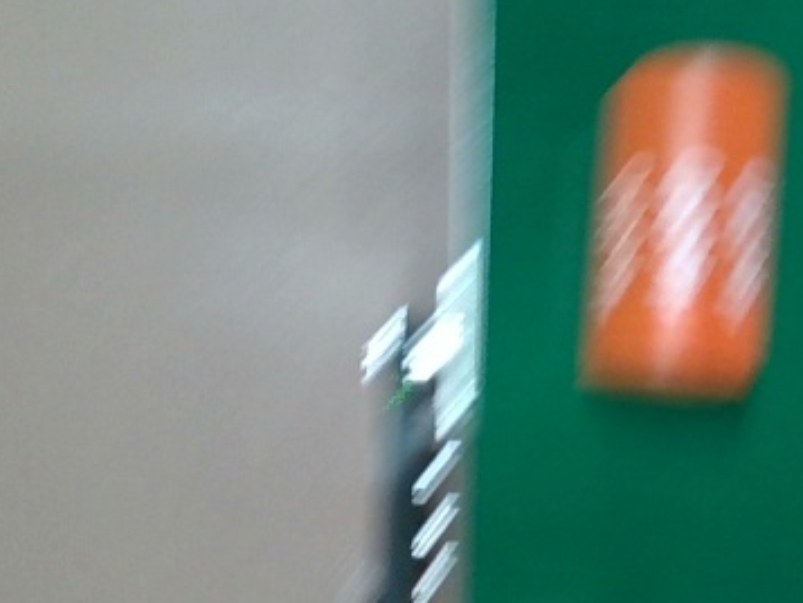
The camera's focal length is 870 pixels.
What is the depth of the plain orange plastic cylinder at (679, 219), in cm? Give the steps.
Physical size ≈ 5.3 cm
Edge pixels: (595, 212), (777, 228)
Apparent size = sqrt((777 - 595)^2 + (228 - 212)^2) = 183 px
Depth = focal length * physical size / apparent size = 870 * 5.3 / 183 = 25.2 cm
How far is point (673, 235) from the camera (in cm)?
23.4
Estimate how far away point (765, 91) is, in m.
0.248
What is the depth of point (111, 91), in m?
0.310
